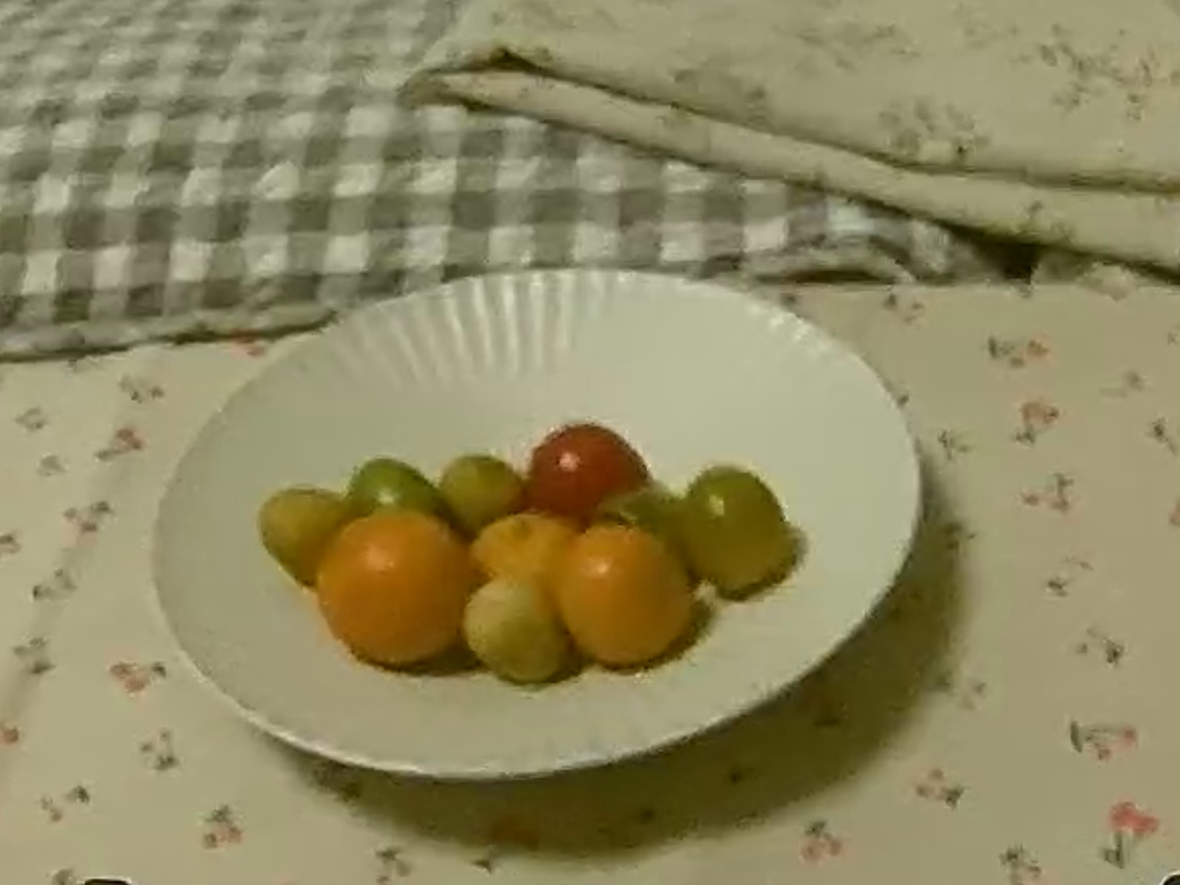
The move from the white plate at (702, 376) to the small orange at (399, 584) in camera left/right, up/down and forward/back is 7.9 cm left, 6.1 cm down and 8.3 cm back.
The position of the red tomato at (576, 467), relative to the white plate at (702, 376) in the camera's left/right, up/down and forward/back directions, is 3.6 cm left, 3.0 cm down and 4.1 cm back.
